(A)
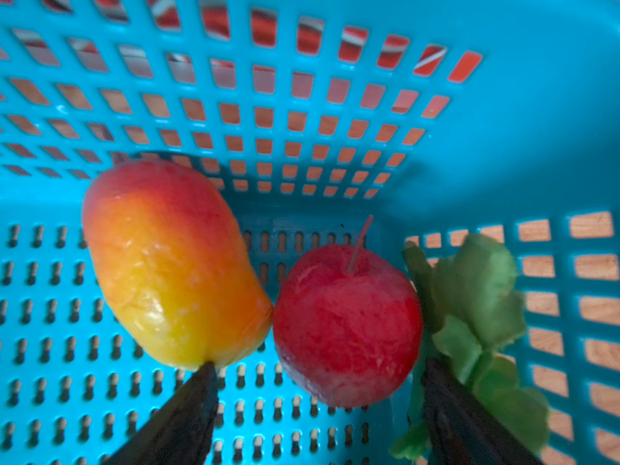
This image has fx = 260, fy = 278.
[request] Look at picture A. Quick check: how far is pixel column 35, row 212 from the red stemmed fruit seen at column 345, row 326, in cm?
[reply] About 14.5 centimetres.
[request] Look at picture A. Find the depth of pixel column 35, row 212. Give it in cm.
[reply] About 12.3 centimetres.
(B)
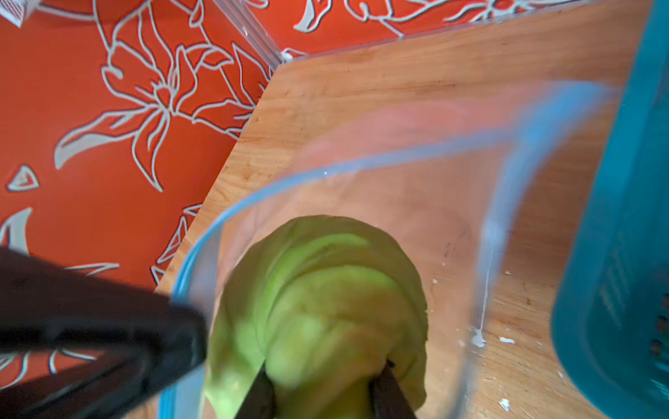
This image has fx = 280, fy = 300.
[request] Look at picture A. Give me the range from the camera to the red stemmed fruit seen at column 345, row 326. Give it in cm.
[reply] About 8.5 centimetres.
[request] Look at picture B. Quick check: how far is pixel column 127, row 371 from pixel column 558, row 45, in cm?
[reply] About 44.5 centimetres.
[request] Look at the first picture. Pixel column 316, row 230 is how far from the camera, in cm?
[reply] About 13.9 centimetres.
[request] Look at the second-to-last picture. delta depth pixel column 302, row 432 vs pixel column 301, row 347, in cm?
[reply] About 4.1 centimetres.
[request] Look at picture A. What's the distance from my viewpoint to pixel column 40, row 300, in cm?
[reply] About 12.0 centimetres.
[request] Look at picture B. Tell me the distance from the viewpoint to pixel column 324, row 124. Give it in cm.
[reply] About 49.5 centimetres.
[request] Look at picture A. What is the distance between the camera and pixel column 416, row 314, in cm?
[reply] About 9.1 centimetres.
